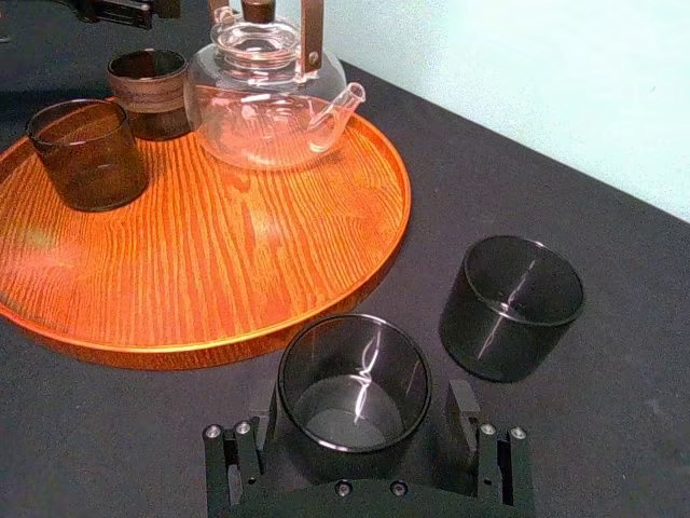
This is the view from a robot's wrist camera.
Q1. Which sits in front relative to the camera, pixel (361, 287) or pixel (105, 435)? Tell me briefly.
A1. Between pixel (361, 287) and pixel (105, 435), the one that comes first in depth is pixel (105, 435).

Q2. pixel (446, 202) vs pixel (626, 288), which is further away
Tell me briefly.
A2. Given pixel (446, 202) and pixel (626, 288), the farther one from the lens is pixel (446, 202).

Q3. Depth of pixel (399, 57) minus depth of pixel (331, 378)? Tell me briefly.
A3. Measured from the camera, pixel (399, 57) sits behind pixel (331, 378) by 26.3 cm.

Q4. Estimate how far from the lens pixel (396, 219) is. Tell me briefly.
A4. Looking through the camera, pixel (396, 219) is about 33.3 cm away.

